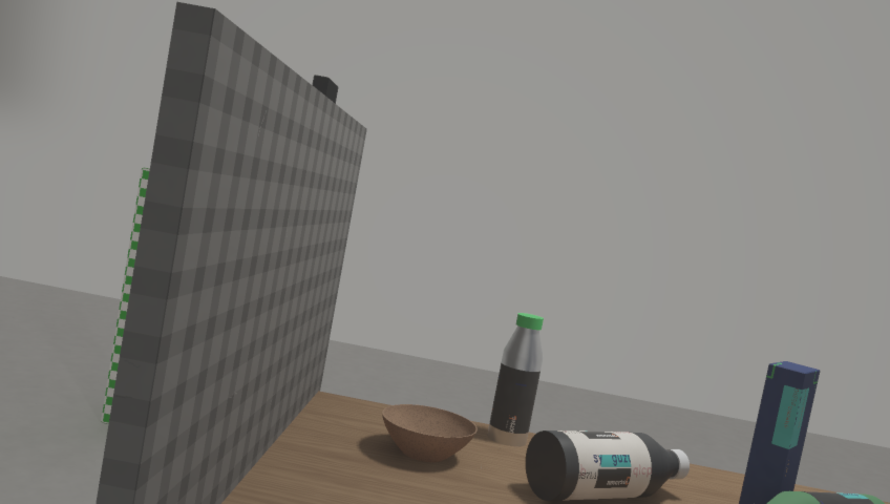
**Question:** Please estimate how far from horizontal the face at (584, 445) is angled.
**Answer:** 34 degrees.

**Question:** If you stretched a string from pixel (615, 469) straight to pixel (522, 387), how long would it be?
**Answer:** 16 cm.

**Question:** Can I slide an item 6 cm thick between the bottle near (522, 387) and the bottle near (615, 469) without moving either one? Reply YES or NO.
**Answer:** YES.

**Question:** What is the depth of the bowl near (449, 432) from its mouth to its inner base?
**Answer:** 3 cm.

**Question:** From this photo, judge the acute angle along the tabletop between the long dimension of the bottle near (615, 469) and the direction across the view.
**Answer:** 28 degrees.

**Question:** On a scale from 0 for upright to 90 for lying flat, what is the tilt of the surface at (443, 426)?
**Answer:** 36 degrees.

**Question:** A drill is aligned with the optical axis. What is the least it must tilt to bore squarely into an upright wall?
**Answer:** 3 degrees.

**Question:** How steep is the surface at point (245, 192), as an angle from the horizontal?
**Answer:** 90 degrees.

